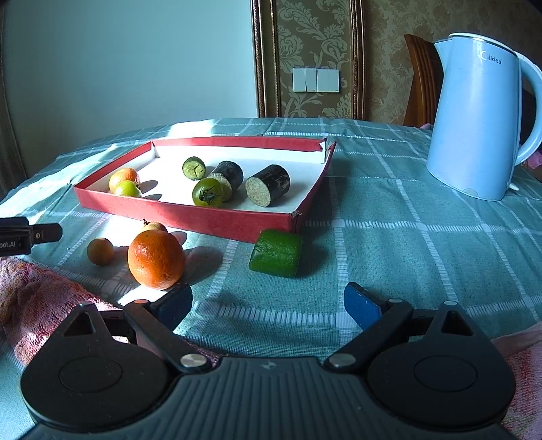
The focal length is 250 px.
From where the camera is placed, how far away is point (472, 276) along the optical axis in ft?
0.518

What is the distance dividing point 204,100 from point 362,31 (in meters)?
0.653

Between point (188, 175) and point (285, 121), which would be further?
point (285, 121)

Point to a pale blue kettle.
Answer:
[478, 115]

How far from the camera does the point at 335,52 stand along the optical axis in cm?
73.4

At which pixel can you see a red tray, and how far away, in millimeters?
[217, 217], 201 millimeters

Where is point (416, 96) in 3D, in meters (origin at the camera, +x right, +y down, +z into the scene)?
(0.603, -0.521, 0.806)

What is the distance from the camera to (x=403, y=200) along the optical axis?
0.258 metres

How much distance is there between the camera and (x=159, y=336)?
0.066 meters

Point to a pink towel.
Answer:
(37,291)

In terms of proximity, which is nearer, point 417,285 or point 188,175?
point 417,285

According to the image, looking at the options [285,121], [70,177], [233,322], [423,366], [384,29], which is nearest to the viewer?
[423,366]

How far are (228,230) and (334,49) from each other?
861 millimetres

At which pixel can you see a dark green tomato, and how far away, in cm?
(207, 192), 23.6 cm

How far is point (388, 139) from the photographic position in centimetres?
46.9

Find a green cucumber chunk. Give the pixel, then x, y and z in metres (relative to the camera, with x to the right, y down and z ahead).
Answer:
(276,253), at (0.006, 0.019, 0.167)

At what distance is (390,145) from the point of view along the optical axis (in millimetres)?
431

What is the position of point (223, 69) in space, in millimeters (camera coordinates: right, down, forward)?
(-160, -555, 775)

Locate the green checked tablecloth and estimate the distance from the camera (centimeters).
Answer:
(390, 217), 23.4 centimeters

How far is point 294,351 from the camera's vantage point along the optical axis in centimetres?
13.1

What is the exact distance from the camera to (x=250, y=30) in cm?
69.4

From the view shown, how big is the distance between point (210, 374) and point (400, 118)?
118.0 centimetres

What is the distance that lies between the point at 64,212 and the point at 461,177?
0.574 m
